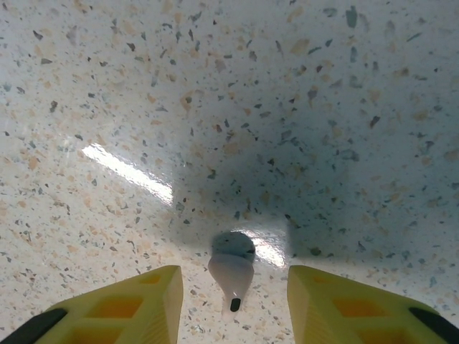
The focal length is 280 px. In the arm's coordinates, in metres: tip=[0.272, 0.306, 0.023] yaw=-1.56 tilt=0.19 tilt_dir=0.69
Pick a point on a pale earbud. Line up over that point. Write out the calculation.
Pale earbud: at (232, 271)
Going straight down, the gripper lands at: (236, 270)
Error right in the image ≈ -0.002 m
Error up in the image ≈ -0.001 m
Image right, in the arm's axes = (cos(yaw), sin(yaw)) = (cos(-1.56), sin(-1.56)) = (0.011, -1.000)
Image up, in the arm's axes = (-sin(yaw), cos(yaw)) = (1.000, 0.011)
Move = error right · image right + error up · image up = -0.002 · (0.011, -1.000) + (-0.001) · (1.000, 0.011) = (-0.001, 0.002) m
Target = tip + move = (0.272, 0.306) + (-0.001, 0.002) = (0.271, 0.308) m
Length of the move = √((-0.001)² + 0.002²) = 0.002 m
Lined up already (within 0.02 m)? 0.002 < 0.02, so yes
